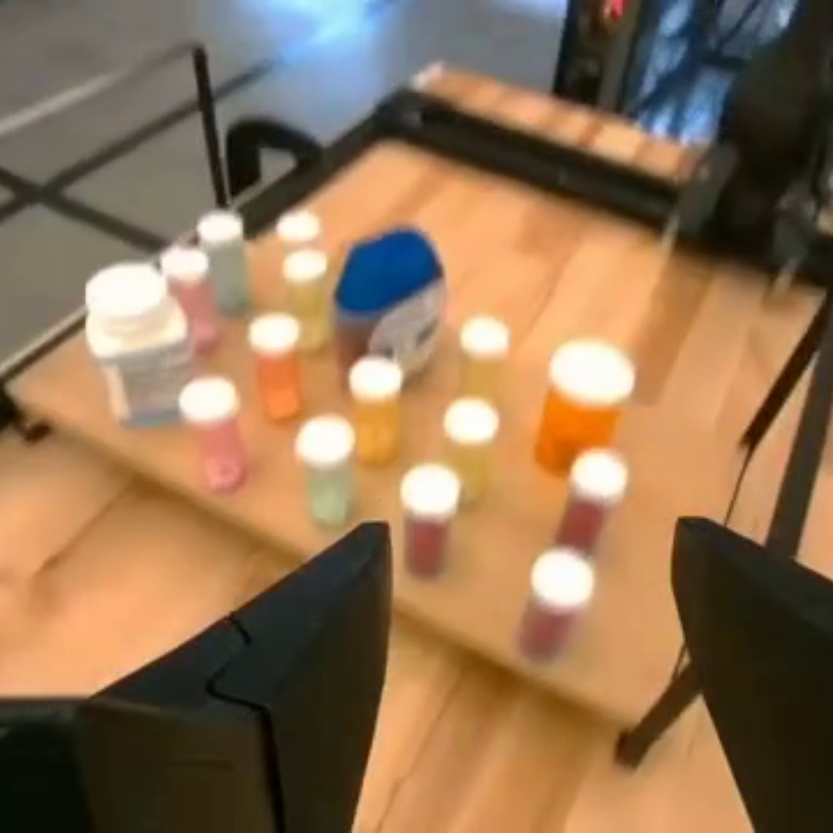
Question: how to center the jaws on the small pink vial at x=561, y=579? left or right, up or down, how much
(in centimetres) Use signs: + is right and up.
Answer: [3.0, -11.3]

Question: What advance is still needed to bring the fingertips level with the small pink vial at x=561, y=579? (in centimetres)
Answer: 17.7

